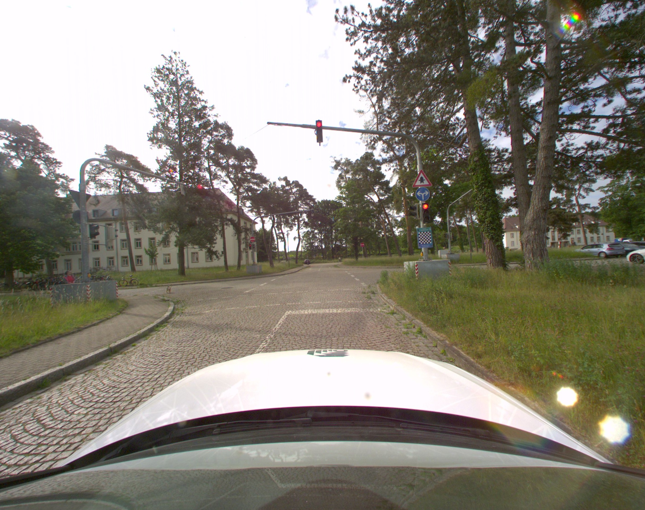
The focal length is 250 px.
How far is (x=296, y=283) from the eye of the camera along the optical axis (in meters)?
15.2

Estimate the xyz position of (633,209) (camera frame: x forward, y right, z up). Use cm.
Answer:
(7083, 8976, 1301)

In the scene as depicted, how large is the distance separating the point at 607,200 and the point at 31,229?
126 metres

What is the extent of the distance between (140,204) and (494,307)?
49.2 meters

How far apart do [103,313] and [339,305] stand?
761 centimetres

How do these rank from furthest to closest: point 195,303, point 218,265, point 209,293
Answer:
point 218,265 > point 209,293 > point 195,303

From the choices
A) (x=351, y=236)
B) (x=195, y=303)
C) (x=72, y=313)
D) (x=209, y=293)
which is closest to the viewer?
(x=72, y=313)

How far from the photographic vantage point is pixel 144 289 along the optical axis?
18565 mm

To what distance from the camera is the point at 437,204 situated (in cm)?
3958

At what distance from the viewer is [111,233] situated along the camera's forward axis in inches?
455

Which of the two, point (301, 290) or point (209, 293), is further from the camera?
point (209, 293)

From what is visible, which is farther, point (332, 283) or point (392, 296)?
point (332, 283)

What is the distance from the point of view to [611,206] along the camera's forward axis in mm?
76926

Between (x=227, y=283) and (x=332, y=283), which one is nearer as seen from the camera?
(x=332, y=283)

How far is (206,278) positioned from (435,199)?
3395 cm

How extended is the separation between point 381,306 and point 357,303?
2.99ft

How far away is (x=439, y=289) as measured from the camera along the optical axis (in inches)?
255

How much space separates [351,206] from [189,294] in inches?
1226

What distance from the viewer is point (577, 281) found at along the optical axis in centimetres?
655

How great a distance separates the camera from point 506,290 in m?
6.31

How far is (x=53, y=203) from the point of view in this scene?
2471cm

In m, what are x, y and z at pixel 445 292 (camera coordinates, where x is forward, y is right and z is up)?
(6.43, 3.20, -0.96)

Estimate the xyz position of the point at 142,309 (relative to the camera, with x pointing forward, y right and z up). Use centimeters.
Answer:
(939, -677, -202)
